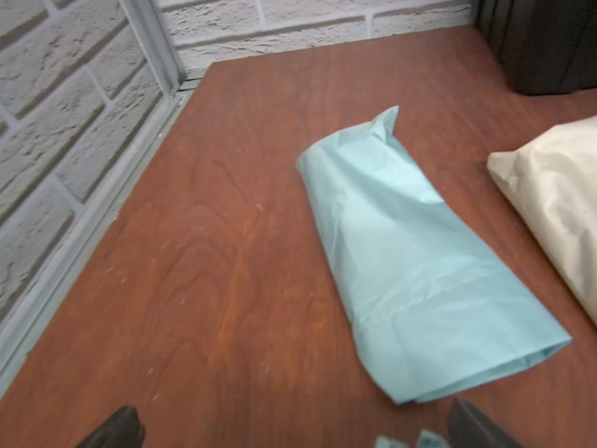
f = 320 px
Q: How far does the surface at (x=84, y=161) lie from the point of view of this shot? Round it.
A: The camera is 35 cm from the surface at (x=84, y=161).
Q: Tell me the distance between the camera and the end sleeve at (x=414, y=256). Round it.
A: 16 cm, roughly.
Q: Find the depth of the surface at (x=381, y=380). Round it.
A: Estimated at 14 cm.
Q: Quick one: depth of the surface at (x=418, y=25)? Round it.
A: The surface at (x=418, y=25) sits about 43 cm away.
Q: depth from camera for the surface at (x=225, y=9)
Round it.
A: Approximately 45 cm.
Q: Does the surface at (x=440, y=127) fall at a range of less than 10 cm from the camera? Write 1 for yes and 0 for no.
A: 0
